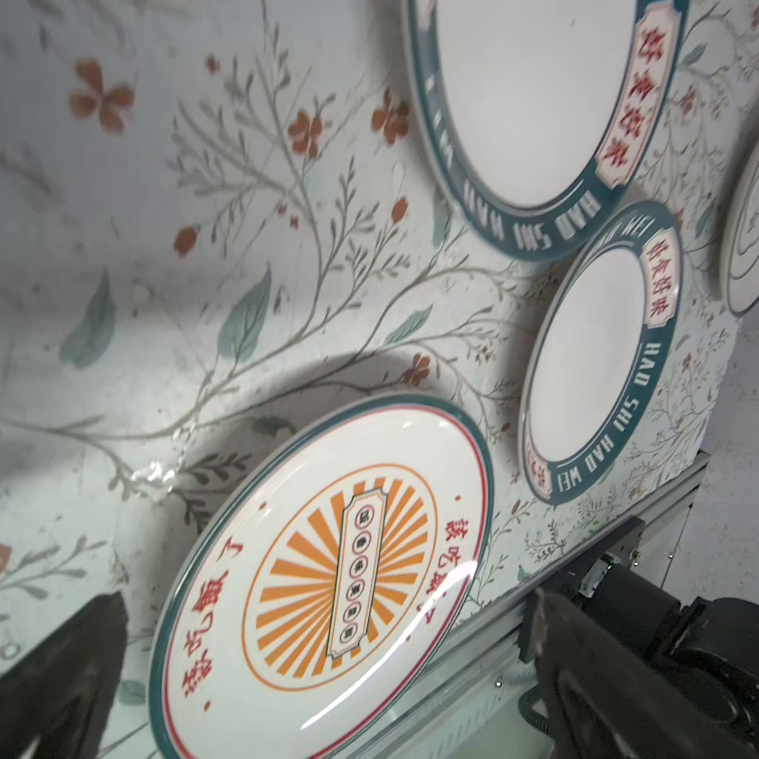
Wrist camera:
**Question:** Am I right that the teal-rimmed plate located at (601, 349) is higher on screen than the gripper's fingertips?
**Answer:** yes

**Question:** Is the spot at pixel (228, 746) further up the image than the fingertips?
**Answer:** no

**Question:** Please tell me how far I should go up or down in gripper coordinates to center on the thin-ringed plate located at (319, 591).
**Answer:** down 7.5 cm

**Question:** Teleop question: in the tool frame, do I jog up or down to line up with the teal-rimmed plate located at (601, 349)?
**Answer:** down

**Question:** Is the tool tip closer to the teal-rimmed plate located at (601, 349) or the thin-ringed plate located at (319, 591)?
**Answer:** thin-ringed plate

